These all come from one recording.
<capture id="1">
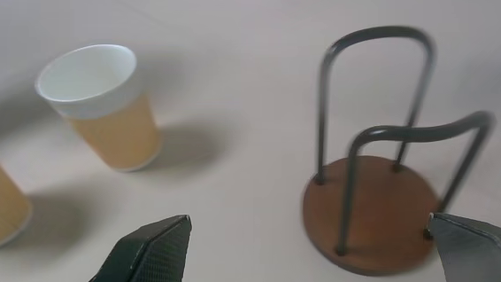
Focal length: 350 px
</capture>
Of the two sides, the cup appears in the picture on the left.
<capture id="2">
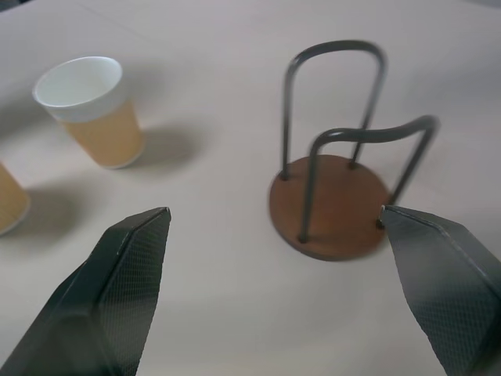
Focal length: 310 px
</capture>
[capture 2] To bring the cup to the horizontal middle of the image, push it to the right.
